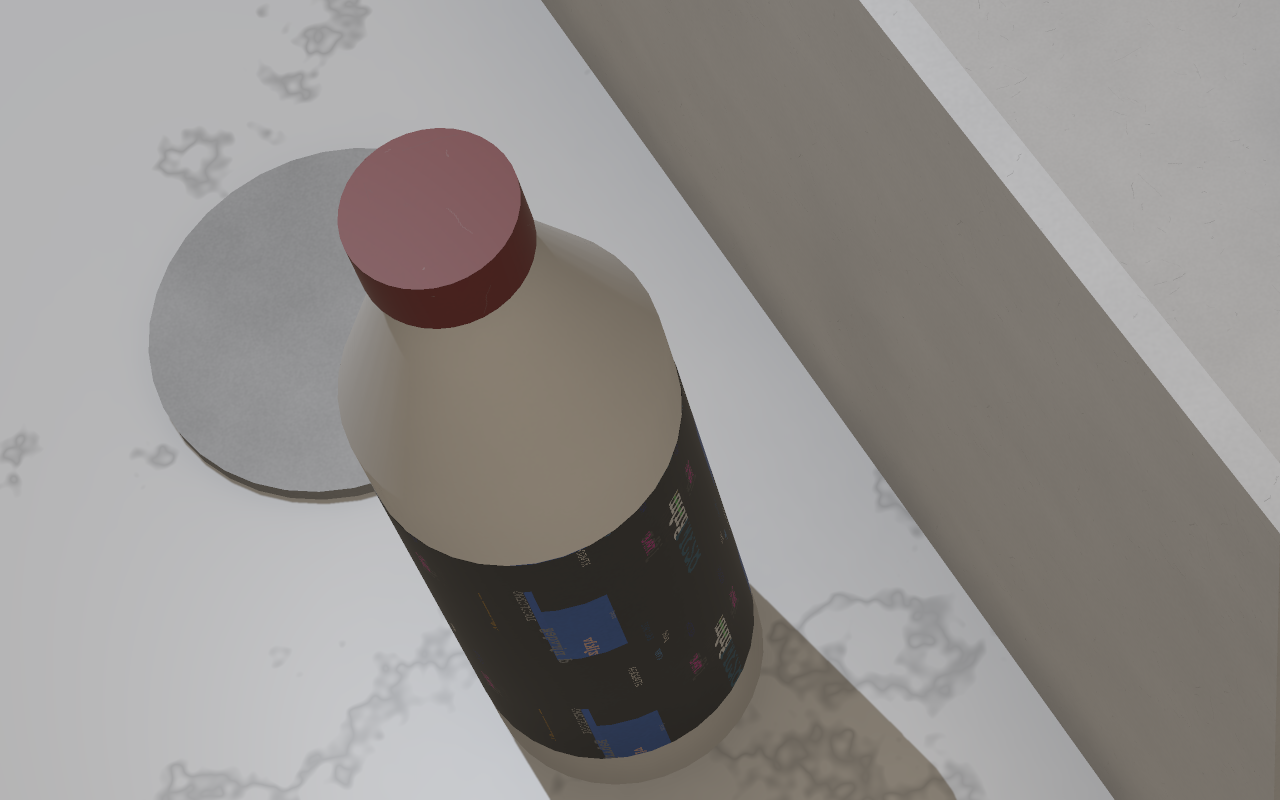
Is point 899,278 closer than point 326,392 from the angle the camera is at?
Yes

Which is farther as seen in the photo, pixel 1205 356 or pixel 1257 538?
pixel 1205 356

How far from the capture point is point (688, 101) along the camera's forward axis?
642 millimetres

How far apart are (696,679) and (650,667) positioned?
0.02m

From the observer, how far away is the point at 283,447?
0.70 m

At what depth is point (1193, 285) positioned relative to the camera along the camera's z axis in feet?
2.23

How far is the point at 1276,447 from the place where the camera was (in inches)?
25.97

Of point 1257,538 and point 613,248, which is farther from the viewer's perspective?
point 613,248

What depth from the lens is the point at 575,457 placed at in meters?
0.54

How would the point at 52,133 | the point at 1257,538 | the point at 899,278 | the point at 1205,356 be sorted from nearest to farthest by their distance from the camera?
1. the point at 1257,538
2. the point at 899,278
3. the point at 1205,356
4. the point at 52,133

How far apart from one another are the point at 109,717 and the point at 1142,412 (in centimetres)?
30.4

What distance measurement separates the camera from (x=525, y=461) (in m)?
0.53

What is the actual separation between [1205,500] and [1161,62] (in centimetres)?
28.3

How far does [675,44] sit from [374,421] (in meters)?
0.12

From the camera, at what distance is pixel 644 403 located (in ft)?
1.78

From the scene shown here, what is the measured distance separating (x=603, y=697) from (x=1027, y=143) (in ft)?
0.57

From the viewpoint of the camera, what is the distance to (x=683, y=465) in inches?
22.44

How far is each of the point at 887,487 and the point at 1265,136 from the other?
11.6cm

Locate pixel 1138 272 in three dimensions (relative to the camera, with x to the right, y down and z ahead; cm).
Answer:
(10.8, -2.8, 68.4)

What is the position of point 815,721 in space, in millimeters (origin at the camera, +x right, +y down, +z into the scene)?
(36, 66, 652)

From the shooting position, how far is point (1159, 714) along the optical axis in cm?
54.9

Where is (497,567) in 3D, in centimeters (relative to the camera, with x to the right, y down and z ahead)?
(-2.5, 3.0, 55.8)

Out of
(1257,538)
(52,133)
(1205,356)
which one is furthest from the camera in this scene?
(52,133)
